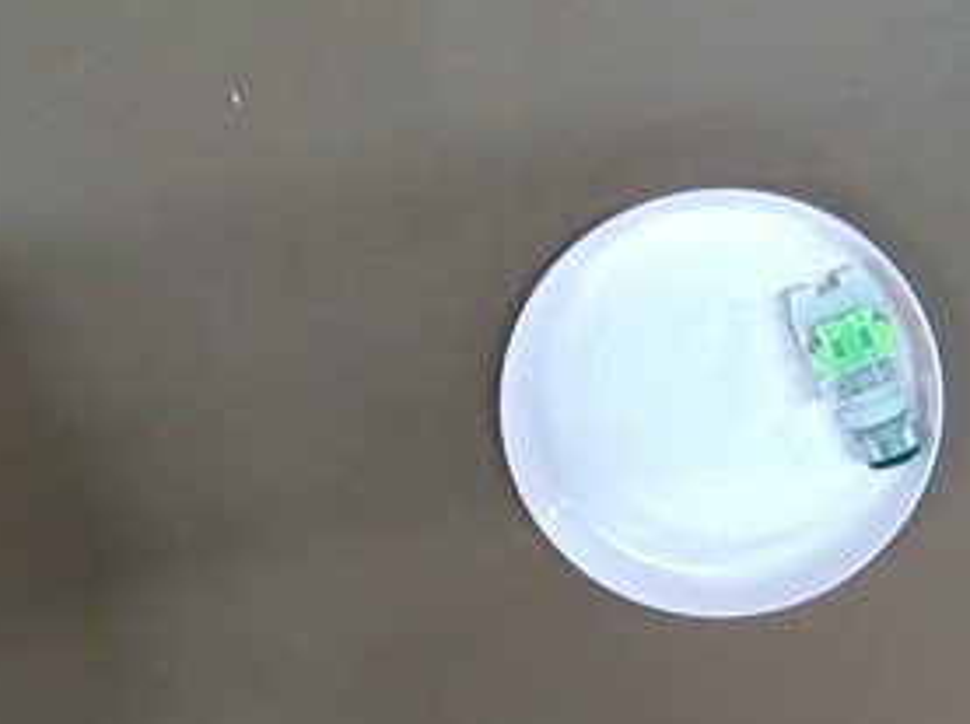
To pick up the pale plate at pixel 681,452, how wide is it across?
About 0.184 m
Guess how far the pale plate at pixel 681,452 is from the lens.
About 0.586 m
